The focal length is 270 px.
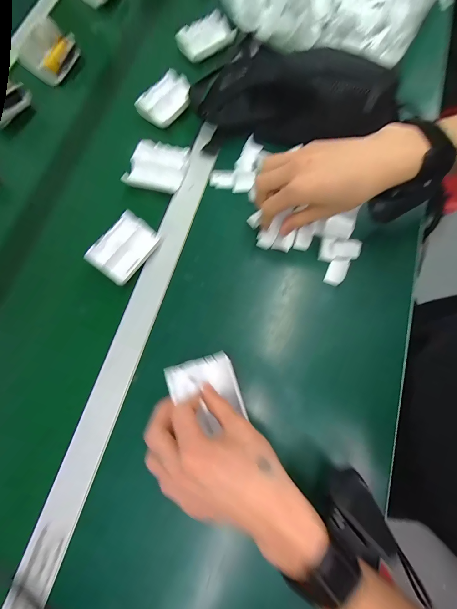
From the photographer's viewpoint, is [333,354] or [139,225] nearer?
[139,225]

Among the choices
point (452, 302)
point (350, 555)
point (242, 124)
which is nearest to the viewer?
point (350, 555)

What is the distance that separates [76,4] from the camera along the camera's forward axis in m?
0.532

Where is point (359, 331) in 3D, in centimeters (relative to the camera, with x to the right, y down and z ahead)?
(19.8, 4.0, 40.1)

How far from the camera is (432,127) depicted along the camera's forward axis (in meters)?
0.253

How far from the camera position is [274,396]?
1.318ft

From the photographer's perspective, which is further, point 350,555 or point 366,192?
point 366,192

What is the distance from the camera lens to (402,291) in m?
0.368

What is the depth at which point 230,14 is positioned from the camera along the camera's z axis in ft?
1.437

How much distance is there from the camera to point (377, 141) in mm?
253

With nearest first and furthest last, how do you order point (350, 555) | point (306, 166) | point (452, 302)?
point (350, 555) < point (306, 166) < point (452, 302)

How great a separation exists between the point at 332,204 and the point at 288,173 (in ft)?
0.187

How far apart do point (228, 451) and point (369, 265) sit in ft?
1.025

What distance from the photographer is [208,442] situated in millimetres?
218

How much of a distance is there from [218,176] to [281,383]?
12.71 inches

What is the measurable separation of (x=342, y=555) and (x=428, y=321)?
28.1 centimetres

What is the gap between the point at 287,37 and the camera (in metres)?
0.406

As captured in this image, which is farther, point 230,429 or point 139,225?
point 139,225

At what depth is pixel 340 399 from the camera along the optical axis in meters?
0.388

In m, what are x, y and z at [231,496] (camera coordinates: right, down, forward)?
(0.002, 0.149, 0.206)

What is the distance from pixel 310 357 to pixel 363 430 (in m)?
0.118

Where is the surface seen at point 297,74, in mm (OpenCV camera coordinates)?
(85, -283, 326)

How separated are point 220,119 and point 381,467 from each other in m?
0.510
